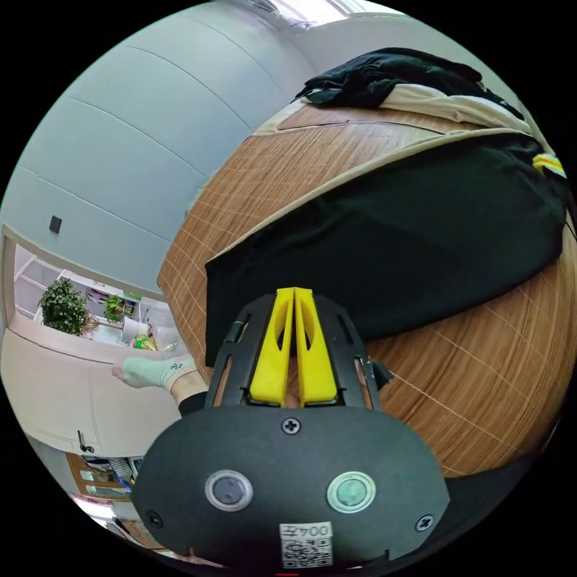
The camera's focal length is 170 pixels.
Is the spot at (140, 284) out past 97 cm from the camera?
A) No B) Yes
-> B)
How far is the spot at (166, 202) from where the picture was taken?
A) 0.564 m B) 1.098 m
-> B)
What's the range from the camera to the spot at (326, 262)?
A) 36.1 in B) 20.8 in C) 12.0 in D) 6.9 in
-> C)
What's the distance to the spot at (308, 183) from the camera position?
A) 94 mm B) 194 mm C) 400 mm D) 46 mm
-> C)
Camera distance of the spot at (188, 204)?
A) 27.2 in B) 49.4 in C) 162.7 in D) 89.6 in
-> B)
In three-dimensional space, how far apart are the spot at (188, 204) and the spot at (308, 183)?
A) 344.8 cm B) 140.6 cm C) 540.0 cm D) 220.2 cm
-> B)
